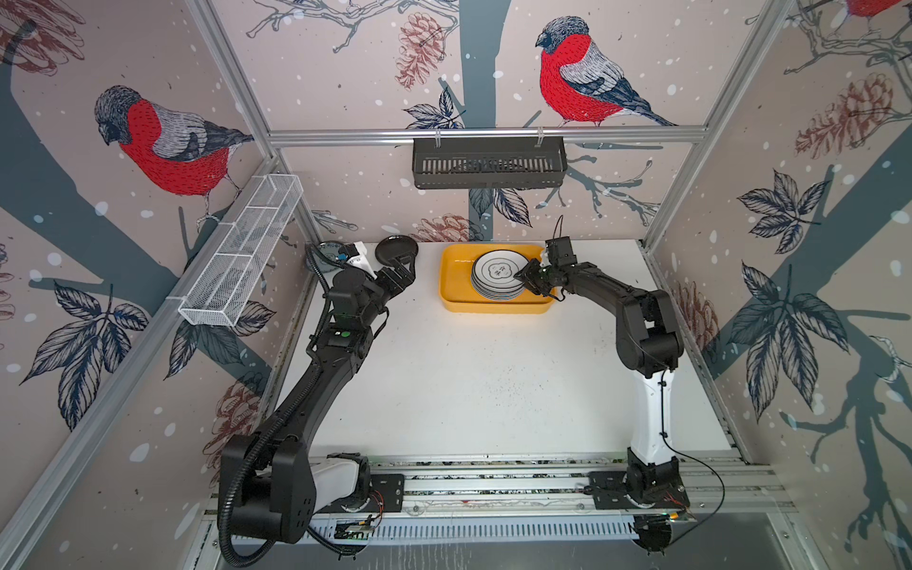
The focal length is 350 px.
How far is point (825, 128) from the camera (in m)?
0.628
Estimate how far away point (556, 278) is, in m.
0.809
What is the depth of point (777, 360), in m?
0.741
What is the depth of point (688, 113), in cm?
92.1
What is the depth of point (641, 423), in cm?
63.8
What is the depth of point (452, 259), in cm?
113.6
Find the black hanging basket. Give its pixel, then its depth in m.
(465, 163), 1.076 m
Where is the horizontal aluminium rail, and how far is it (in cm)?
(414, 132), 95.6 cm
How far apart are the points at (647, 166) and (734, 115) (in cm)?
22.7
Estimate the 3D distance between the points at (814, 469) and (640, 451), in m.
0.350
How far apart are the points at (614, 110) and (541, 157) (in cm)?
22.2
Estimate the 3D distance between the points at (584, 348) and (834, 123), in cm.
67.6
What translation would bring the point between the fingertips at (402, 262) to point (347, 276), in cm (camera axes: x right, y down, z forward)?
-6.4, 3.2, -18.8
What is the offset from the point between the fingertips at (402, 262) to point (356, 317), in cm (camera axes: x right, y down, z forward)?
-4.7, 10.4, -19.3
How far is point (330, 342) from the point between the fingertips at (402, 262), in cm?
27.0
